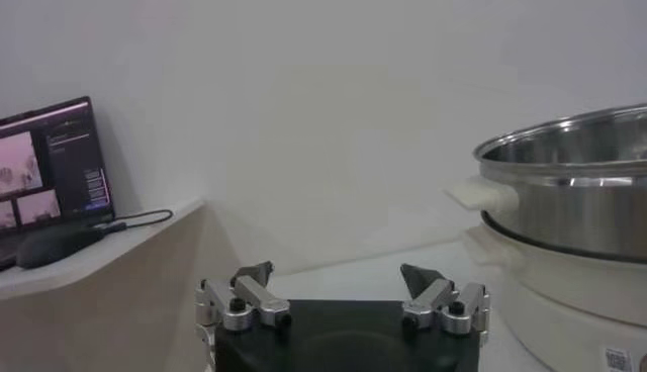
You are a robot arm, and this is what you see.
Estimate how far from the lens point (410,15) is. I'd estimate 0.593 meters.
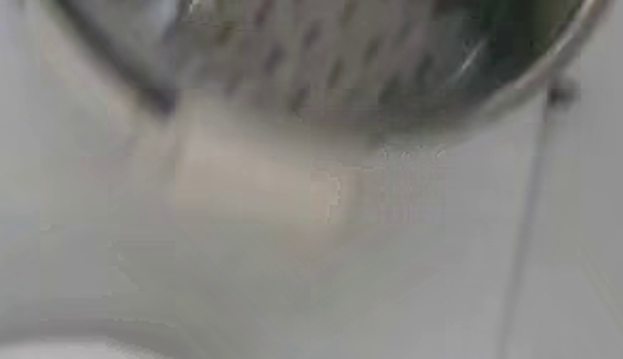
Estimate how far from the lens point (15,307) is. I'd estimate 0.420 meters.
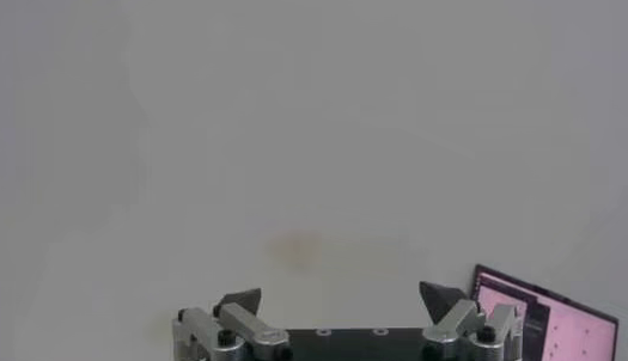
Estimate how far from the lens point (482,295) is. I'd estimate 0.726 meters.
